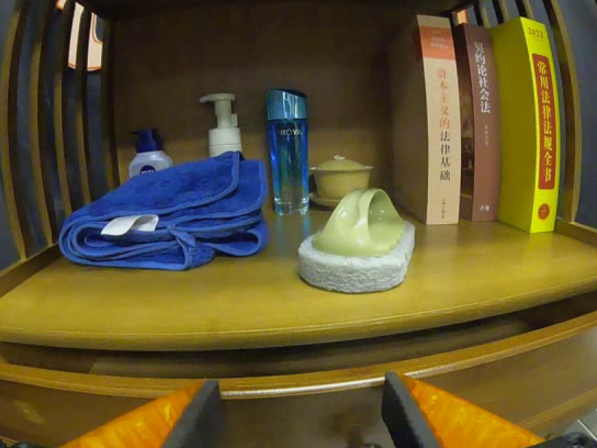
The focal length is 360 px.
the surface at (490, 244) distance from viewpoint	311 mm.
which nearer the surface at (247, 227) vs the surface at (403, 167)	The surface at (247, 227).
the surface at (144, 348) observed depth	181 mm.
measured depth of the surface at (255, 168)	383 mm.
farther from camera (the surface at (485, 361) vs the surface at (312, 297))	The surface at (312, 297).
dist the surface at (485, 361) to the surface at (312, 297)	119 mm.
